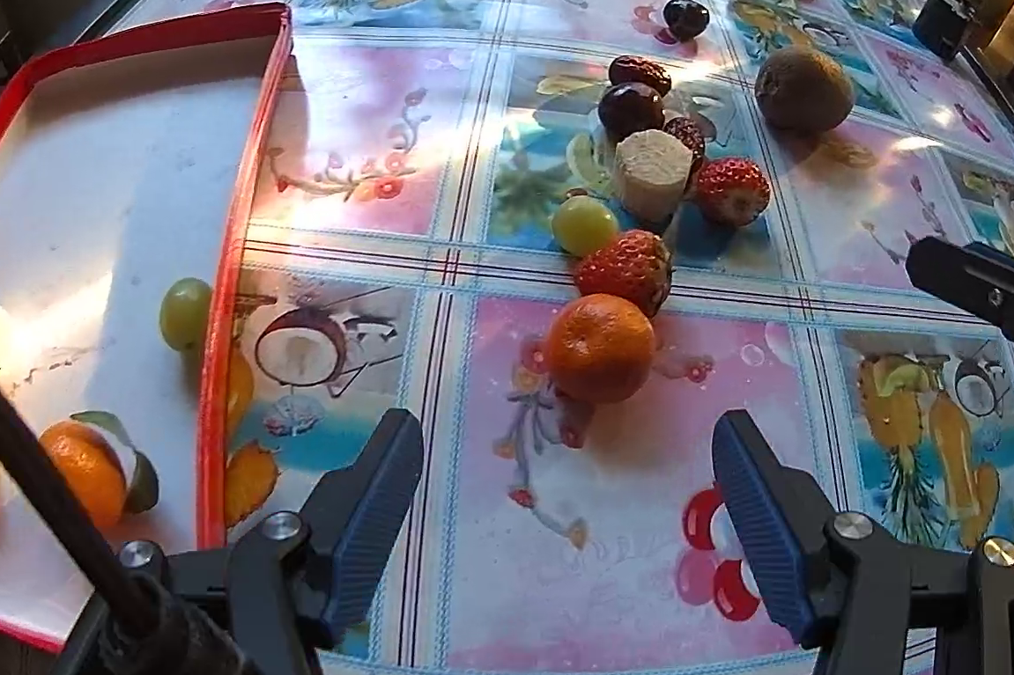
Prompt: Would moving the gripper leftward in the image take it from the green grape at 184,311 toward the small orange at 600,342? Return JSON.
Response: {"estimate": "no"}

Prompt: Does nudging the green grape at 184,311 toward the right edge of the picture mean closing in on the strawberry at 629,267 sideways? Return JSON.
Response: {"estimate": "yes"}

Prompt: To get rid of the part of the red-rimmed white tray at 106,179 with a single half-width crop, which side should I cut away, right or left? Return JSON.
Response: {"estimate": "left"}

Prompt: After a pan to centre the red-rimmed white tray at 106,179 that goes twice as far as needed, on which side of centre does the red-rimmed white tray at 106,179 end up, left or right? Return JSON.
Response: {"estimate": "right"}

